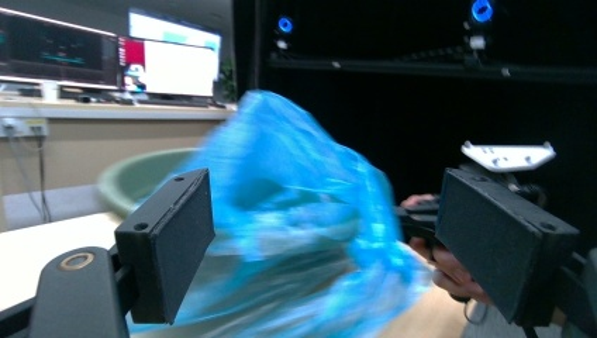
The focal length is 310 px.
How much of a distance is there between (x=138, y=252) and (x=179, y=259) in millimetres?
14

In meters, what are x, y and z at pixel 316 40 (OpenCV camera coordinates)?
(0.086, -0.625, 1.478)

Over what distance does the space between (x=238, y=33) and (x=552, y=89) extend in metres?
1.377

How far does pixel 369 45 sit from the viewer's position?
132.6cm

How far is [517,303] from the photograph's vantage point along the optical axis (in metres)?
0.087

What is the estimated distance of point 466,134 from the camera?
117.3 centimetres

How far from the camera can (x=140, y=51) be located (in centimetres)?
198.8

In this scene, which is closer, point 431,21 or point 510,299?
point 510,299

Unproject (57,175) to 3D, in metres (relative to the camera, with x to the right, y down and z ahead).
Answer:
(-1.147, 0.029, 1.440)

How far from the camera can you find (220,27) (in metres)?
4.888

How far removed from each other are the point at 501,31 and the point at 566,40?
0.176m

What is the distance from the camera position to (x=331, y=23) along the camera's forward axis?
140.6 cm

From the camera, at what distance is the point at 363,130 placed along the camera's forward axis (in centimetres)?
143.7

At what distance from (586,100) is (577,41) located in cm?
17.9

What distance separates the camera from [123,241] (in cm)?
6.6

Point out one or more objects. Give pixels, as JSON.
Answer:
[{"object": "bag", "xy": [303, 226]}]

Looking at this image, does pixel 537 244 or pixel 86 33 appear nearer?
pixel 537 244

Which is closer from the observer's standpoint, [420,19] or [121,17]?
[420,19]
